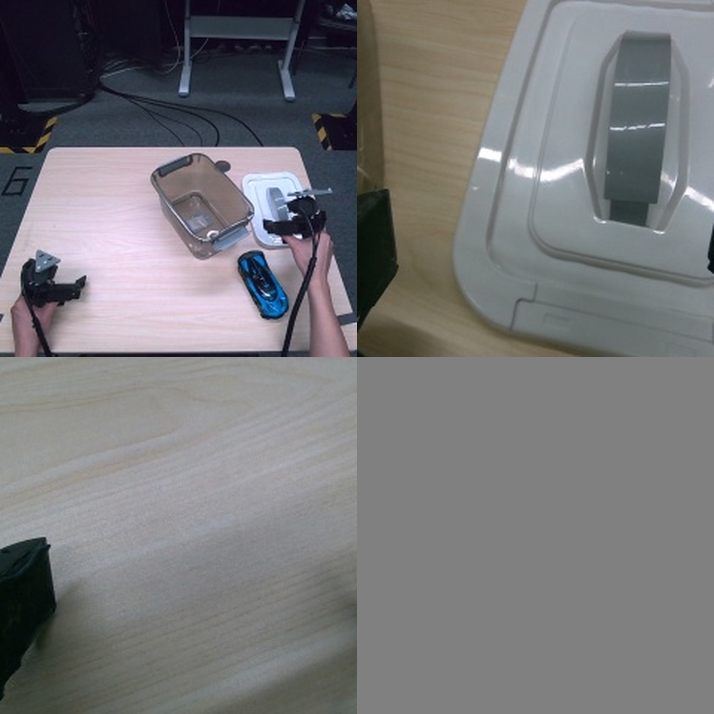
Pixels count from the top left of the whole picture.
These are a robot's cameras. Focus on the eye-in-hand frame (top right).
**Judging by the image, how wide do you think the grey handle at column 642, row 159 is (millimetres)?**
Approx. 25 millimetres.

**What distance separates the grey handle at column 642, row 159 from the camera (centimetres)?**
Approx. 14.5 centimetres.

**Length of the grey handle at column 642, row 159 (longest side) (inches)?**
Approx. 3.7 inches.

